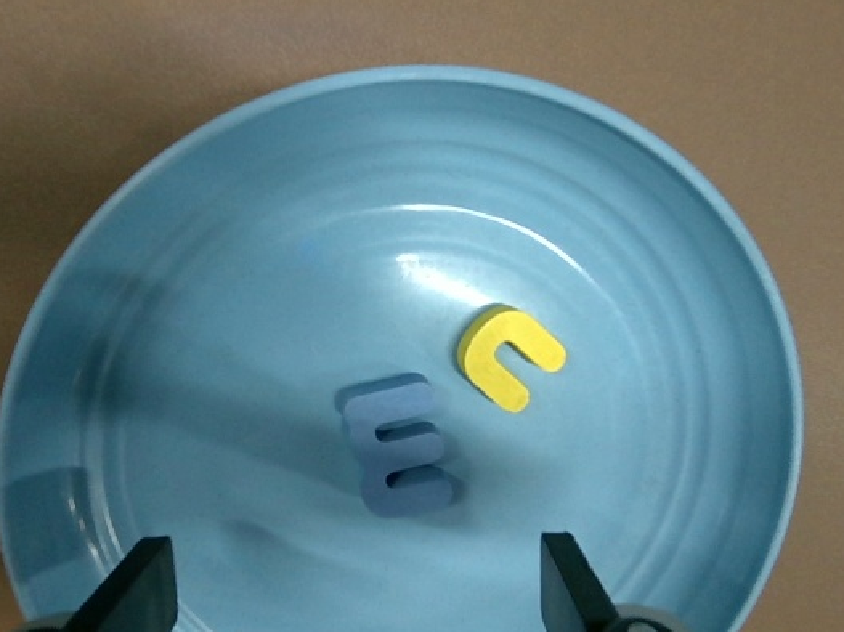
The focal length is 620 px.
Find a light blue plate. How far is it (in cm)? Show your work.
Position in the image: (172, 329)
Edge pixels: (5, 383), (799, 383)
Span in the image = 799 - 5 = 794 px
Physical span: about 18.5 cm
Depth = focal length * physical span / span in the image = 620 * 18.5 / 794 = 14.4 cm
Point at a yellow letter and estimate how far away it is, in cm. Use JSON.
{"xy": [482, 352], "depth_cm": 15.8}
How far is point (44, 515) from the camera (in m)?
0.15
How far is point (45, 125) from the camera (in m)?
0.14
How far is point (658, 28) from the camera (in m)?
0.16
